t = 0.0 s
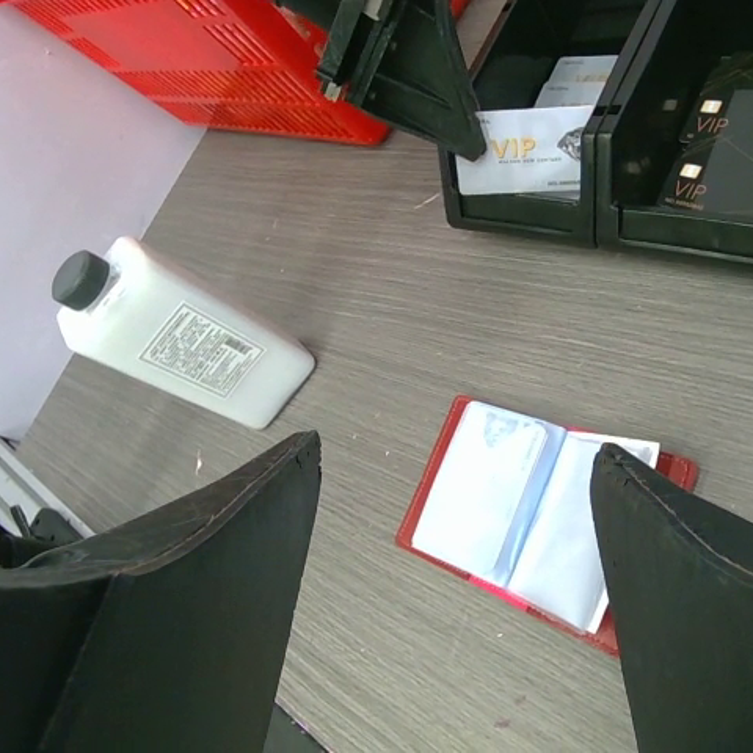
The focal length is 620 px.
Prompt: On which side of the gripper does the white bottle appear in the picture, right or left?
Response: left

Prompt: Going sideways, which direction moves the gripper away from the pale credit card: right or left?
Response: left

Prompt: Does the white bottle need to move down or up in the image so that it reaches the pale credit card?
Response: up

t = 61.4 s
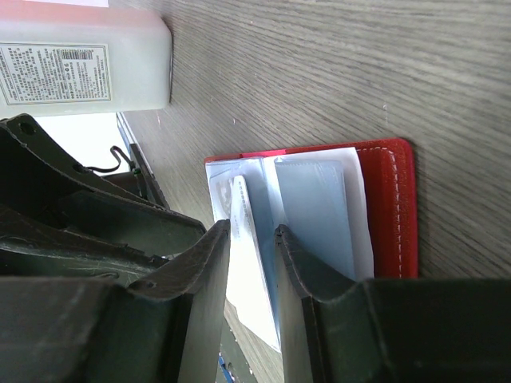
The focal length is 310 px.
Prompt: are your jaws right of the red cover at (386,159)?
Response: No.

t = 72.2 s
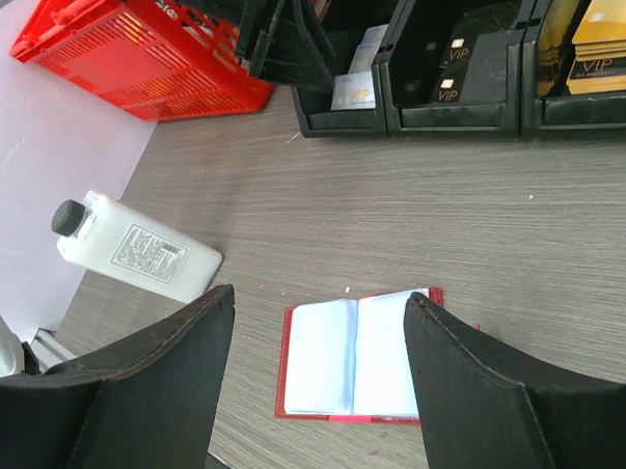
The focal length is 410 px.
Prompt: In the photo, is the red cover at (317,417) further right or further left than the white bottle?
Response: right

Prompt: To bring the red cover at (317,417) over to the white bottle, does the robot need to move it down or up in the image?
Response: up

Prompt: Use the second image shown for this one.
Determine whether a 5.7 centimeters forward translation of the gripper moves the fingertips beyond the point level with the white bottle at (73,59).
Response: No.

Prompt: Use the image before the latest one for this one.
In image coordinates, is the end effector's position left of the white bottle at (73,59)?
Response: No.

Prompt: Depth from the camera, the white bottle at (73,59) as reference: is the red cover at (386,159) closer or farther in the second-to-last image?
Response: closer

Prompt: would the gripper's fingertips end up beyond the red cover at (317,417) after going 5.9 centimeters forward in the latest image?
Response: Yes.

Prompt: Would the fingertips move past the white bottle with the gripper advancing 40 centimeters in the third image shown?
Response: Yes.

